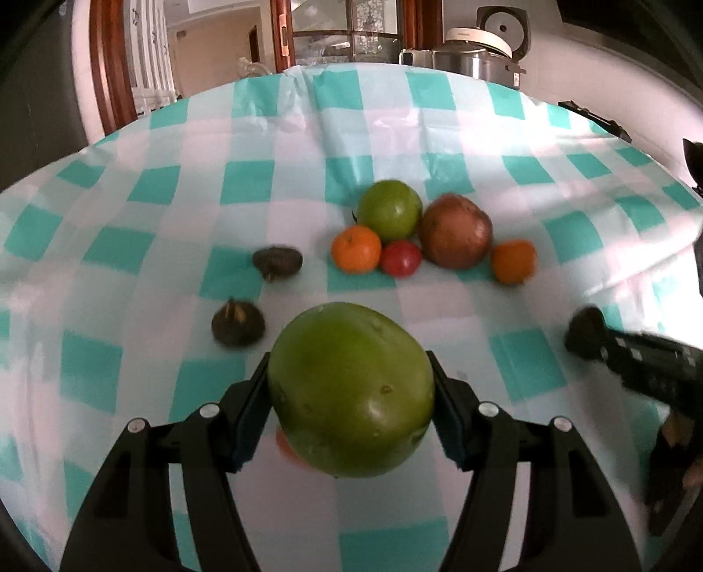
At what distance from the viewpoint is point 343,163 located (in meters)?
0.260

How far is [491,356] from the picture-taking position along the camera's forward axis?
0.165 meters

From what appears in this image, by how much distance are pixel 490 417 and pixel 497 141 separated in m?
0.323

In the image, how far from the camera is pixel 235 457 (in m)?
0.063

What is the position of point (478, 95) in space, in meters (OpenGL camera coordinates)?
(0.157, 0.240, -0.244)

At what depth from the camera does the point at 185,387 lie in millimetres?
157

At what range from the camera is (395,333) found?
0.302 feet

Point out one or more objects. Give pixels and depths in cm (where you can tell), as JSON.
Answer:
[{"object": "big green fruit", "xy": [352, 392], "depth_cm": 7.4}, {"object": "green apple", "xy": [389, 211], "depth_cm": 21.4}, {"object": "small tomato", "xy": [400, 258], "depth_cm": 20.6}, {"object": "brown-red apple", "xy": [455, 231], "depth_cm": 19.0}, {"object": "red tomato", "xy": [286, 445]}, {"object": "rice cooker", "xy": [479, 49]}]

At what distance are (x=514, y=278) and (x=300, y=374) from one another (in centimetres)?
18.8

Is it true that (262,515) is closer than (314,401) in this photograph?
No

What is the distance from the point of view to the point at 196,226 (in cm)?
23.4

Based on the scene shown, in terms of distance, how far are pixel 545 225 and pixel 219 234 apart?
0.323 m

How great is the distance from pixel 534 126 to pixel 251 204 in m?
0.376

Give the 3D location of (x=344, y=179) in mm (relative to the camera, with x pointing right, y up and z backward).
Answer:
(-7, 115, -265)

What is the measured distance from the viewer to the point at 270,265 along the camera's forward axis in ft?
0.681

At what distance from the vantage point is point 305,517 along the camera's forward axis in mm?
102

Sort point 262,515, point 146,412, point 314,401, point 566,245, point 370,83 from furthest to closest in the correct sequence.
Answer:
point 370,83, point 566,245, point 146,412, point 262,515, point 314,401

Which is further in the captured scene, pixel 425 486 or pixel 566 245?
pixel 566 245
